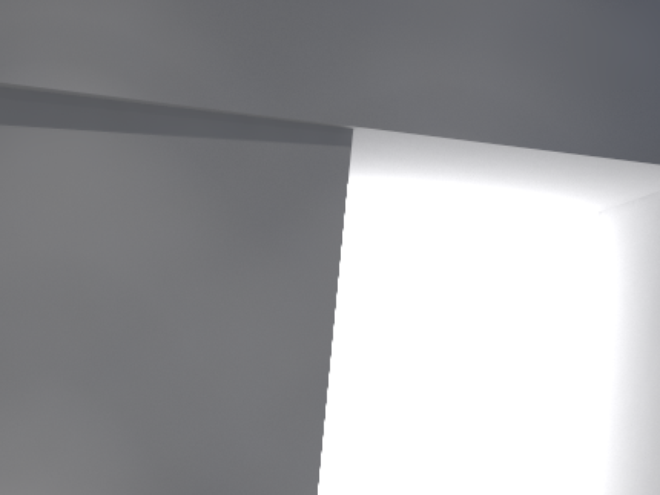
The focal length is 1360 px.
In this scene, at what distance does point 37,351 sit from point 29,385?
3.4 inches

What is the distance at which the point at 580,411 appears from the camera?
15.0 ft

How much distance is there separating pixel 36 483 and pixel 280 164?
1.00 metres

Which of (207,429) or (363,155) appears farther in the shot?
(363,155)

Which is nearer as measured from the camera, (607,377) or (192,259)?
(192,259)

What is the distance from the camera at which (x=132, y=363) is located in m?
3.42

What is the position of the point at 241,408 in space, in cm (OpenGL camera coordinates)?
(-22, -41, -343)

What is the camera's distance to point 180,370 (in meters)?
3.43

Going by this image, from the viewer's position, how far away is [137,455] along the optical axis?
340cm

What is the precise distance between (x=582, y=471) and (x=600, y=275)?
662 millimetres

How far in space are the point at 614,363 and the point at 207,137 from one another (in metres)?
1.58

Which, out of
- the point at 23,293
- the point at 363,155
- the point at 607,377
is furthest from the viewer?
the point at 607,377

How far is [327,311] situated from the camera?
3469 mm

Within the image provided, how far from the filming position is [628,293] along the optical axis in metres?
4.21

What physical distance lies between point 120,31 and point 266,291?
73 centimetres

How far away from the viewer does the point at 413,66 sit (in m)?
3.51

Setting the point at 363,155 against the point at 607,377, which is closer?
the point at 363,155

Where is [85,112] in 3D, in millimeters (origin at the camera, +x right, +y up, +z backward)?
(-606, 331, -3457)

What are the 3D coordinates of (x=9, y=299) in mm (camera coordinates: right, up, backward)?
(-790, -132, -3407)

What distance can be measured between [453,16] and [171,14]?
71 centimetres

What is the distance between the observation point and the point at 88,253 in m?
3.43

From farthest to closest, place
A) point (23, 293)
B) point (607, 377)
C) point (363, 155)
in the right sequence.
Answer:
point (607, 377) → point (363, 155) → point (23, 293)

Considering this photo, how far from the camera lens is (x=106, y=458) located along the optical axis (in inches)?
134
